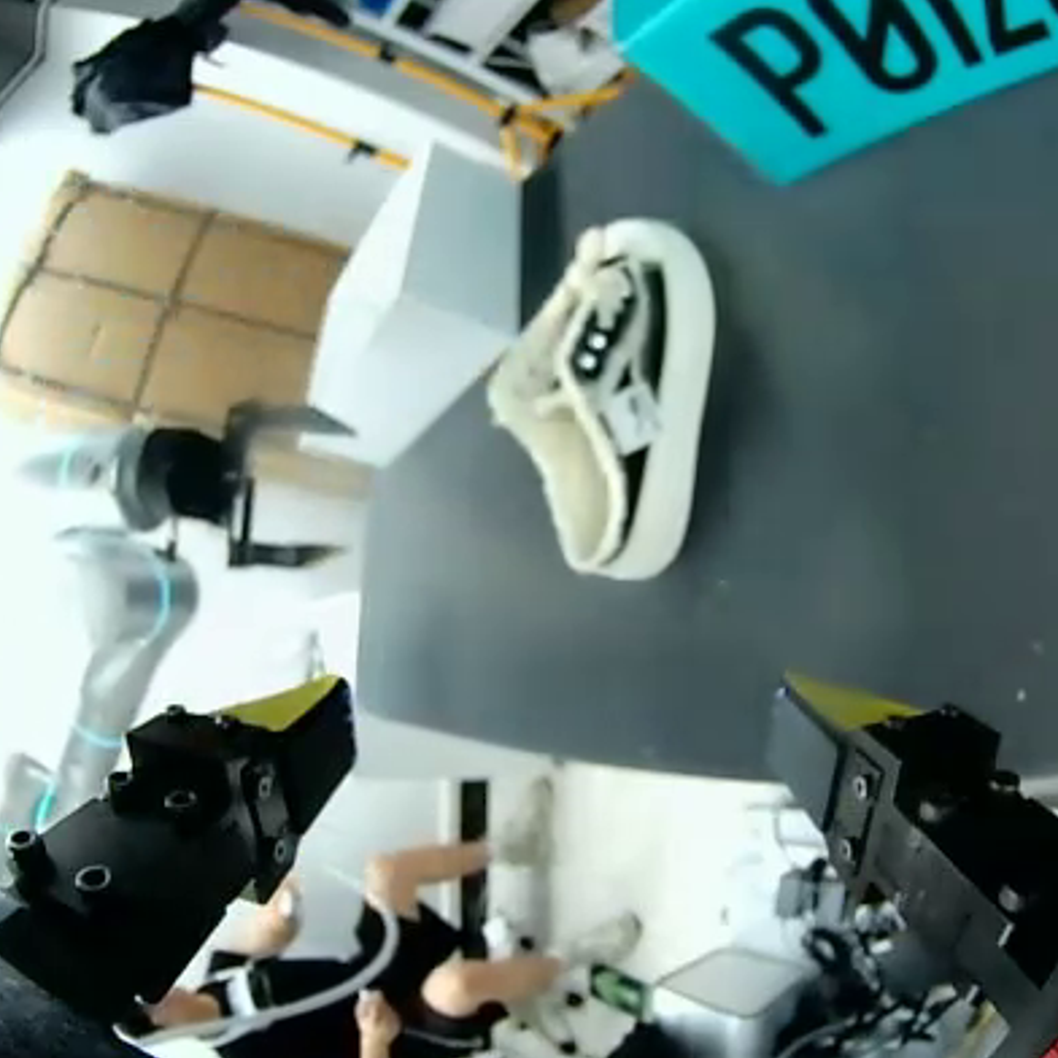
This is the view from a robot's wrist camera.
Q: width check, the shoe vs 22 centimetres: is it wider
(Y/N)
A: N
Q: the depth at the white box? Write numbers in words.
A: fifty-two centimetres
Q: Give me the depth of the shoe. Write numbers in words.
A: thirty-three centimetres
